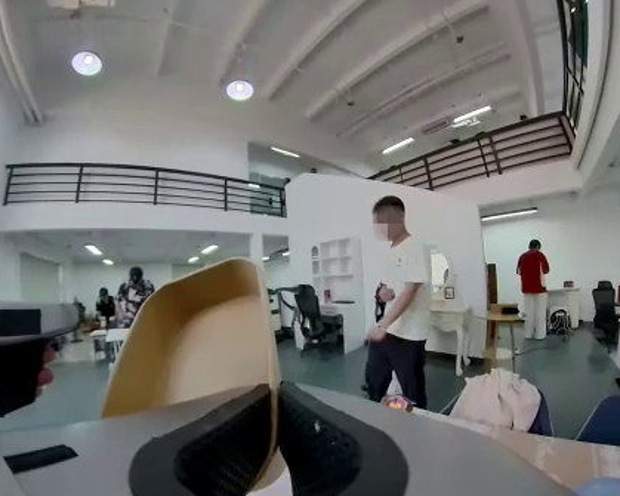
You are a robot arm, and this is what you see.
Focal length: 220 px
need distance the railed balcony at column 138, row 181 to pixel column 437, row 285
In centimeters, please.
540.7 centimeters
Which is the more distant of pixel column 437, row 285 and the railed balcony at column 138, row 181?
the railed balcony at column 138, row 181
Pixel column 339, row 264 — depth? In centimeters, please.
399.1 centimeters
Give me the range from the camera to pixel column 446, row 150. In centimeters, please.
422.1 centimeters
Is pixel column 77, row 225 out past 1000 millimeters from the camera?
yes
